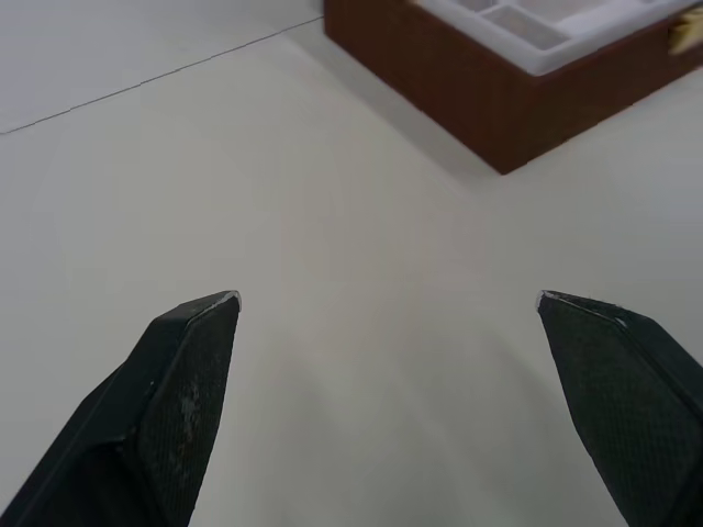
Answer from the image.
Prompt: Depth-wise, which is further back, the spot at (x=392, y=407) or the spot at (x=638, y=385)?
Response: The spot at (x=392, y=407)

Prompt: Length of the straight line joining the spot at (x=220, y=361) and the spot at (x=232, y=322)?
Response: Approx. 1.2 cm

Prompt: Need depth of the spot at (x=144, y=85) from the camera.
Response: Approx. 27.3 cm

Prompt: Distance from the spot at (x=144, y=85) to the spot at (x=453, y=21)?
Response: Approx. 19.2 cm

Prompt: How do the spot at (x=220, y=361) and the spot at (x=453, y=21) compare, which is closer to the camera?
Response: The spot at (x=220, y=361)

